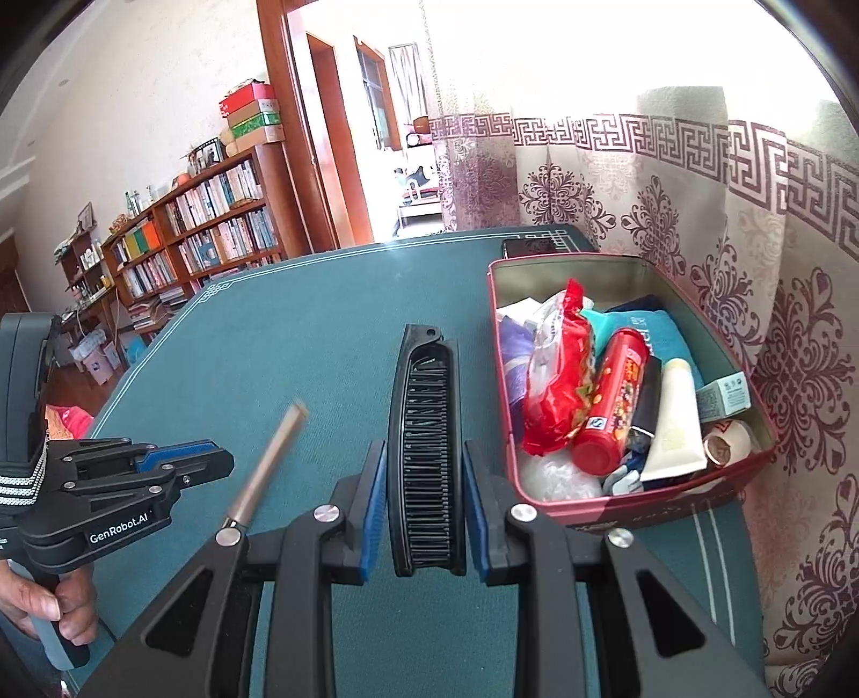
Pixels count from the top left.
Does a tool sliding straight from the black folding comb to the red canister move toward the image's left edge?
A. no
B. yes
A
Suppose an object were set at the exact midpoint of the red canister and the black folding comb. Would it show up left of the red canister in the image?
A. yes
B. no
A
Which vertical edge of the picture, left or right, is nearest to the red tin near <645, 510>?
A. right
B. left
A
